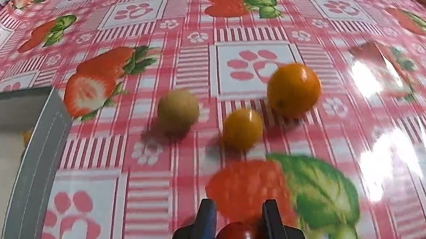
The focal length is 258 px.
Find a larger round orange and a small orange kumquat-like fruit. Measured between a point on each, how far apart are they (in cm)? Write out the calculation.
Larger round orange: at (293, 91), depth ≈ 14.9 cm
Small orange kumquat-like fruit: at (243, 130), depth ≈ 14.2 cm
Gap in the image plane ≈ 3.8 cm
Depth gap = 14.9 - 14.2 = 0.7 cm
Total distance = √(gap in the image plane² + depth gap²) = √(3.8² + 0.7²) = 3.9 cm
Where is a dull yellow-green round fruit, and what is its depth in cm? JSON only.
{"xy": [177, 112], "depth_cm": 14.6}
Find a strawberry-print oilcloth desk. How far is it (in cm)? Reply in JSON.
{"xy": [194, 40], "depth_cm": 22.1}
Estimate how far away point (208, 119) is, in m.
0.17
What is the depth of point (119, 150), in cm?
15.1
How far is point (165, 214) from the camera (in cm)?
12.9
